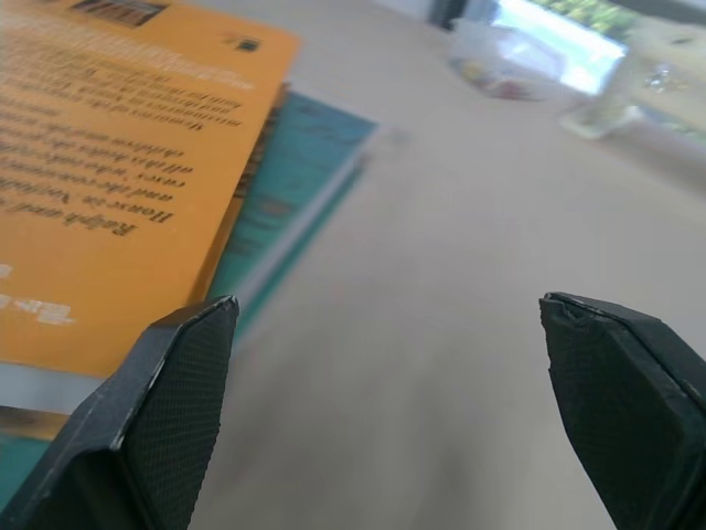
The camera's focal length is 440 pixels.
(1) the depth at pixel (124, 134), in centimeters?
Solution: 14.1
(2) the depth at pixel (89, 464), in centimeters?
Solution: 5.4
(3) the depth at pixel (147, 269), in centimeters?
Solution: 11.0
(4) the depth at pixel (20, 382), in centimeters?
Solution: 9.7
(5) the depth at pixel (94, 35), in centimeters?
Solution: 19.8
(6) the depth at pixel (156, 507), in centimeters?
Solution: 6.0
